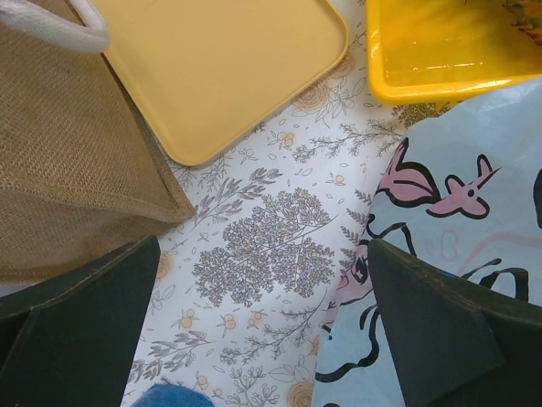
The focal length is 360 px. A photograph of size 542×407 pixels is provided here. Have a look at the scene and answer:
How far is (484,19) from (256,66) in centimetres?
21.8

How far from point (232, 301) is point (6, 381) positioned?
12.08 inches

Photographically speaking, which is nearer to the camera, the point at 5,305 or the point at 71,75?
the point at 5,305

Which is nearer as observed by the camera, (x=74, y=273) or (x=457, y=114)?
(x=74, y=273)

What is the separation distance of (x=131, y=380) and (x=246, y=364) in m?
0.131

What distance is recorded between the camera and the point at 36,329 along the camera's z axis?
0.071 meters

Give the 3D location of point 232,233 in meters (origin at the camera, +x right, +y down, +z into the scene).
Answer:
(-0.039, 0.031, 0.367)

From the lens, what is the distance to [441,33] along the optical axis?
0.336 metres

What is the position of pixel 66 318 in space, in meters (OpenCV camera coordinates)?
(-0.047, 0.027, 0.082)

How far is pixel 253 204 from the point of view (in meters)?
0.364

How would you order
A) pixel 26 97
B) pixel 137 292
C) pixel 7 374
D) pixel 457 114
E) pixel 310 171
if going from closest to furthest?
pixel 7 374
pixel 137 292
pixel 26 97
pixel 457 114
pixel 310 171

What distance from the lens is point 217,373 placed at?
0.361 m

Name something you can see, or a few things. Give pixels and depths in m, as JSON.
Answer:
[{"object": "brown bag", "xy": [44, 154], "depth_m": 0.207}]

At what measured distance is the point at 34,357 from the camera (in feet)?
0.231

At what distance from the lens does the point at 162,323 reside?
1.234 ft

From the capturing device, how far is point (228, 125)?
370 mm

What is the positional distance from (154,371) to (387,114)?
0.354 metres

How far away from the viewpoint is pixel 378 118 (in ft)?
1.132
